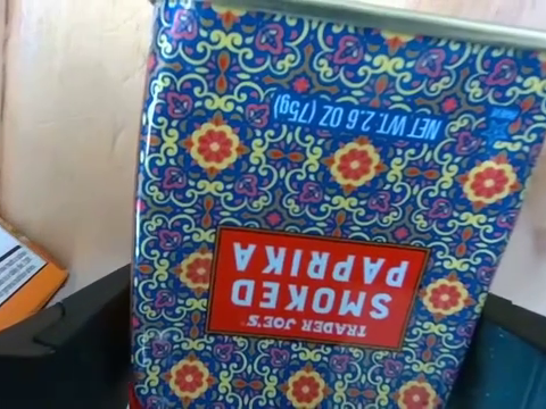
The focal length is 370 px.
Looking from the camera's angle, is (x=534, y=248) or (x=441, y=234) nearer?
(x=441, y=234)

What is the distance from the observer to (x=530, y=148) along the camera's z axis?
0.061m

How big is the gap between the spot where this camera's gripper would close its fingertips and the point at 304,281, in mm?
46

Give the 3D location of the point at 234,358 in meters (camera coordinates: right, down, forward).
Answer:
(-0.007, 0.029, 0.068)

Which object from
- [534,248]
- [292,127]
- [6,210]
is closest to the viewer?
[292,127]

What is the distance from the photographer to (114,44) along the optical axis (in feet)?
0.287

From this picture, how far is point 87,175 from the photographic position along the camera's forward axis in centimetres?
9.6

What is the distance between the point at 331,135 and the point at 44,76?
0.247ft

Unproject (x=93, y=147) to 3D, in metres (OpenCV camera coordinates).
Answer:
(-0.048, -0.015, 0.094)

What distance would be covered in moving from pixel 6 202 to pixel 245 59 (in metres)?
0.084

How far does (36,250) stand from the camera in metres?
0.098

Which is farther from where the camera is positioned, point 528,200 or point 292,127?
point 528,200

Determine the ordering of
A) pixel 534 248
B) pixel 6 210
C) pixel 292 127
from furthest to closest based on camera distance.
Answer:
1. pixel 534 248
2. pixel 6 210
3. pixel 292 127

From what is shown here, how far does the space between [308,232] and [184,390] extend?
0.039 meters

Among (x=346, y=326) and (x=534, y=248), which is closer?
(x=346, y=326)

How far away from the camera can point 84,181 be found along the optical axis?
9.6 cm

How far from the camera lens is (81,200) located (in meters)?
0.098

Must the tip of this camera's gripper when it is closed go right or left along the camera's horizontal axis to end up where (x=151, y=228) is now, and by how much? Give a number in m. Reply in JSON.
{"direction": "left", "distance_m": 0.021}

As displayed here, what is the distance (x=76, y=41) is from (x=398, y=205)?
83 millimetres

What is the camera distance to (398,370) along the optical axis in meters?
0.072

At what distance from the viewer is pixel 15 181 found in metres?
0.094

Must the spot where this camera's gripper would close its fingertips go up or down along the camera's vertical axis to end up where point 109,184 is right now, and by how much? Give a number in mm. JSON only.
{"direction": "up", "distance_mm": 26}

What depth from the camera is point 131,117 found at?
0.305 feet

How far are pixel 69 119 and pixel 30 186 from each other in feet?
0.073

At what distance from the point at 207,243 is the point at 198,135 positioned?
0.059ft

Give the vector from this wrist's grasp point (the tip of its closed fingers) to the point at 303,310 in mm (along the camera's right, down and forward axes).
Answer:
(5, -1, -44)

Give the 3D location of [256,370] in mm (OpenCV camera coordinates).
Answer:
(-3, 31, 69)
